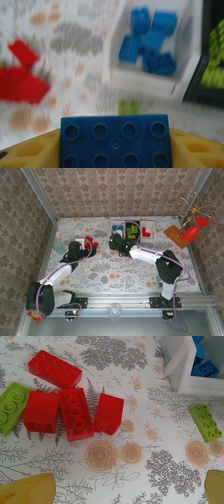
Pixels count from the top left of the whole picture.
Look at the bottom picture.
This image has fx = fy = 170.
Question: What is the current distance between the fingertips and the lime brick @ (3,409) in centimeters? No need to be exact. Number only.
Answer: 18

